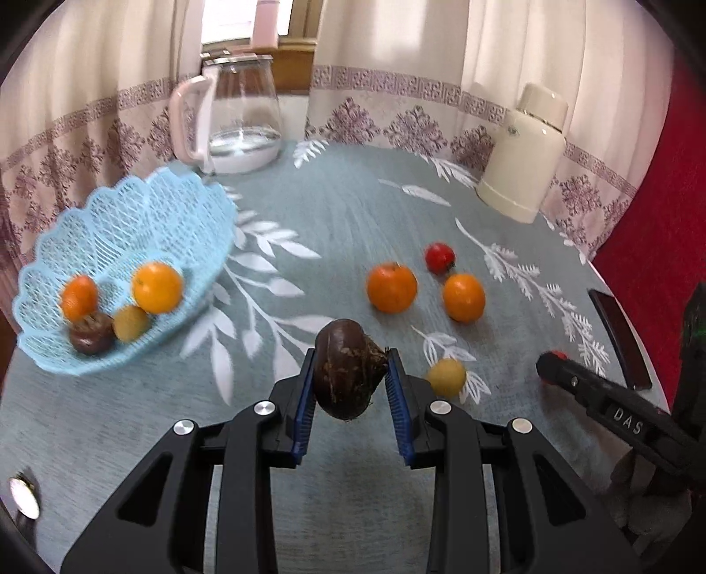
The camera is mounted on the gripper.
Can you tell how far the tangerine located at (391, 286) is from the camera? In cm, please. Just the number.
19.4
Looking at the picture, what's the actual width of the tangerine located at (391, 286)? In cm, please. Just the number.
3.9
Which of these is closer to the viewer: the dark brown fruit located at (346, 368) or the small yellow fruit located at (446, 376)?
dark brown fruit
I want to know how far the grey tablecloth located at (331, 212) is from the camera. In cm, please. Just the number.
30.1
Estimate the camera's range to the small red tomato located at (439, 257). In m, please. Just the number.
0.243
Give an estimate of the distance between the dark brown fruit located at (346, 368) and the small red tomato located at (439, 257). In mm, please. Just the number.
178
